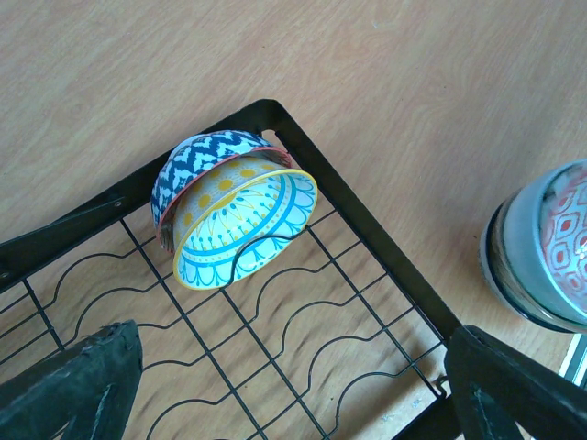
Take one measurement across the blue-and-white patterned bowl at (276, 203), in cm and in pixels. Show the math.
True size ~ 12.0 cm
Edge pixels: (178, 279), (314, 181)
Size in pixels = sqrt((314 - 178)**2 + (279 - 181)**2) = 168 px
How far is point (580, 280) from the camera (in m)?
0.237
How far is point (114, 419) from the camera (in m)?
0.083
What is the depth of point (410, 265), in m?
0.268
